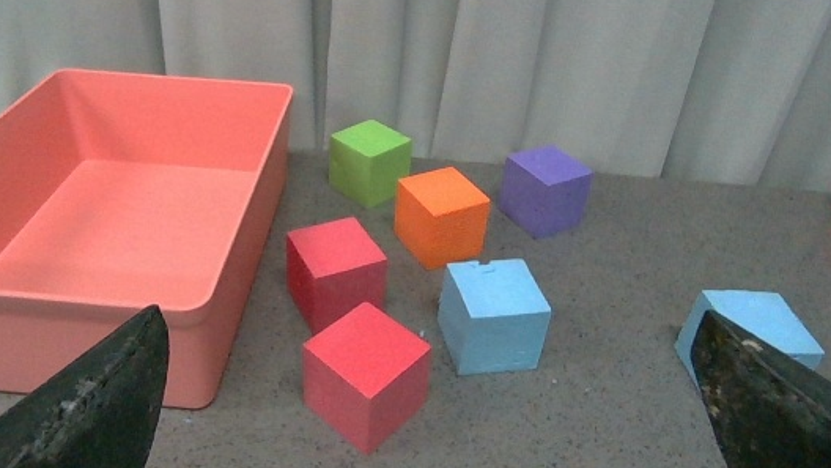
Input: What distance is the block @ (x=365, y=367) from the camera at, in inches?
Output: Close to 15 in.
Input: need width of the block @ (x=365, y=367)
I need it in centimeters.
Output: 8 cm wide.
